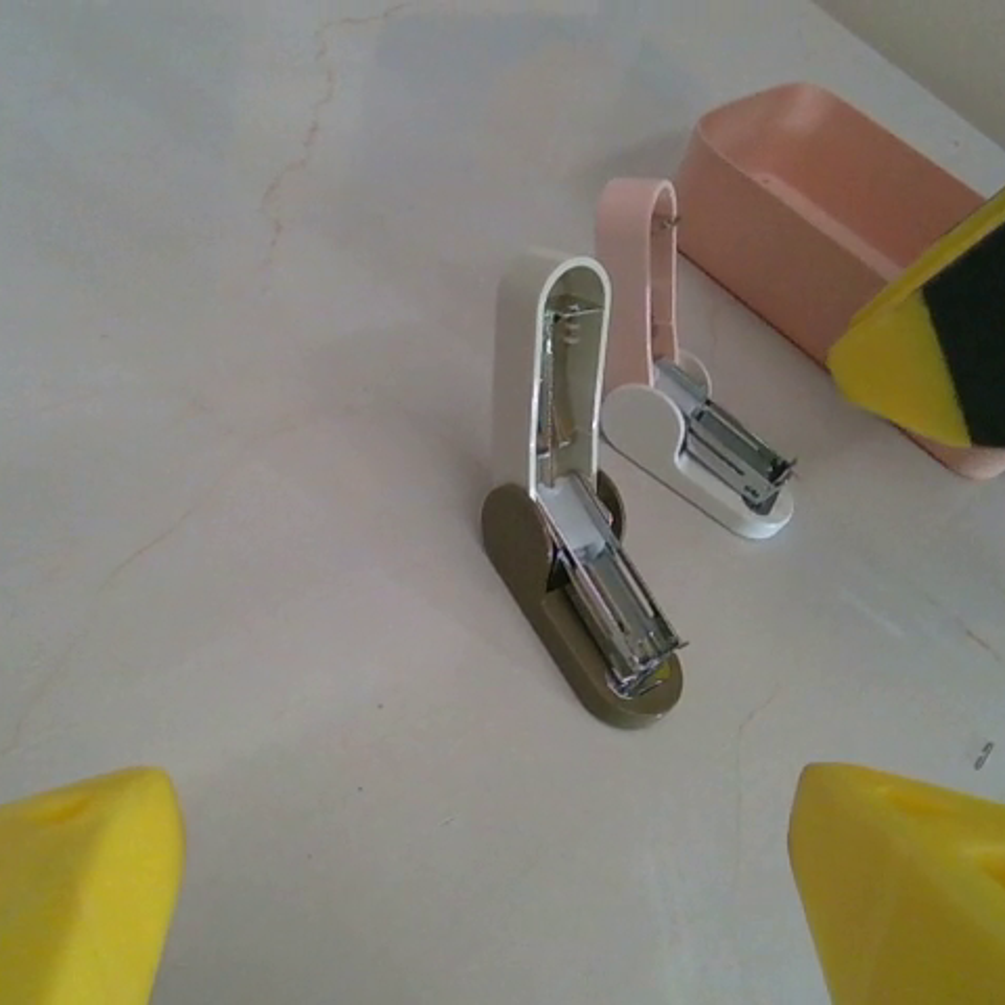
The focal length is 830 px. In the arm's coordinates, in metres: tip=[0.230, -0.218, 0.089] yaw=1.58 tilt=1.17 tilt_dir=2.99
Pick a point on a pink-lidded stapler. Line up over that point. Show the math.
Pink-lidded stapler: pixel (664, 419)
Where the gripper would land: (345, 949)
Gap right in the picture ≈ 0.076 m
Gap up in the picture ≈ 0.138 m
Picture right, in the arm's axes = (cos(yaw), sin(yaw)) = (cos(1.58), sin(1.58)) = (-0.009, 1.000)
Picture up, in the arm's axes = (-sin(yaw), cos(yaw)) = (-1.000, -0.009)
Move = gap right × picture right + gap up × picture up = 0.076 × (-0.009, 1.000) + 0.138 × (-1.000, -0.009) = (-0.139, 0.075) m
Goal = tip + move = (0.230, -0.218) + (-0.139, 0.075) = (0.091, -0.143) m
Distance to move = √((-0.139)² + 0.075²) = 0.158 m
Lined up before the move (within 0.02 m)? 0.158 ≥ 0.02, so no
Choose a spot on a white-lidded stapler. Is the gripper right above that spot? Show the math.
White-lidded stapler: pixel (551, 514)
Where the gripper would land: (345, 949)
Gap right in the picture ≈ 0.037 m
Gap up in the picture ≈ 0.092 m
Picture right, in the arm's axes = (cos(yaw), sin(yaw)) = (cos(1.58), sin(1.58)) = (-0.009, 1.000)
Picture up, in the arm's axes = (-sin(yaw), cos(yaw)) = (-1.000, -0.009)
Move = gap right × picture right + gap up × picture up = 0.037 × (-0.009, 1.000) + 0.092 × (-1.000, -0.009) = (-0.092, 0.036) m
Goal = tip + move = (0.230, -0.218) + (-0.092, 0.036) = (0.138, -0.182) m
Distance to move = √((-0.092)² + 0.036²) = 0.099 m
Lined up (within 0.02 m)? 0.099 ≥ 0.02, so no
